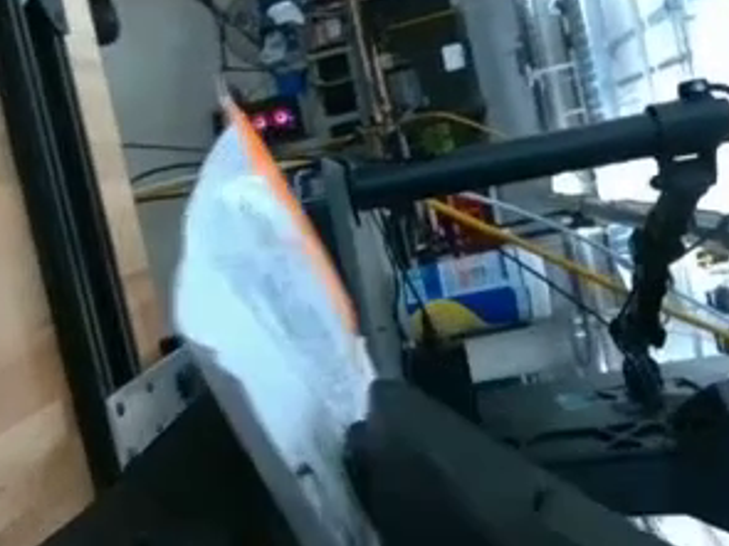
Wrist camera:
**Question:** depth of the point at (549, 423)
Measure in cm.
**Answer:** About 45.4 cm.

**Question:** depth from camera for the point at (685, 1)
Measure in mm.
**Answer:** That's 4314 mm.

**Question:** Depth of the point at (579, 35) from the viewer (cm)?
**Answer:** Depth: 438.8 cm.

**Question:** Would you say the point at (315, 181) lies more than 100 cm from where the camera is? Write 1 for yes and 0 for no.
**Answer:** 0

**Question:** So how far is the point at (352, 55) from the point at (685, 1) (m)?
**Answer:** Roughly 1.713 m in a straight line.

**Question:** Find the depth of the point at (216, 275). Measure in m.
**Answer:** The depth is 0.082 m.

